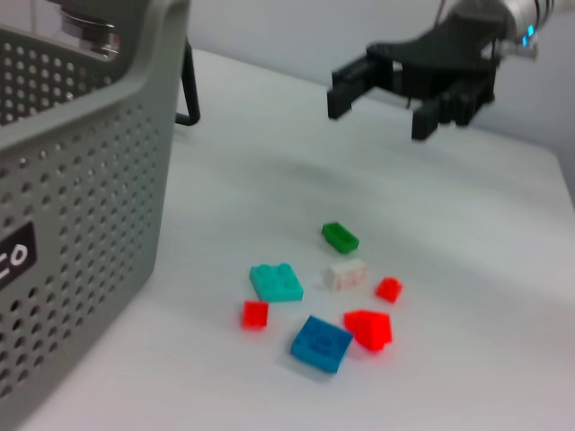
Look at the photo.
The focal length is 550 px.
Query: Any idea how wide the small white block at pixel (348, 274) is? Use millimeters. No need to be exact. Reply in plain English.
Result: 20 mm, roughly.
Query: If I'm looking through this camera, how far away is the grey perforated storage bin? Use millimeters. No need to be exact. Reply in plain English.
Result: The depth is 230 mm.
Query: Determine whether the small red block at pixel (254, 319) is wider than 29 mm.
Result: no
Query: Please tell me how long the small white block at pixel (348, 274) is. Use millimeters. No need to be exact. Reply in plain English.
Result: I'd put the small white block at pixel (348, 274) at 32 mm.
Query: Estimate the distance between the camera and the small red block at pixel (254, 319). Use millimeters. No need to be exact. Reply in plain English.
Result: Approximately 355 mm.
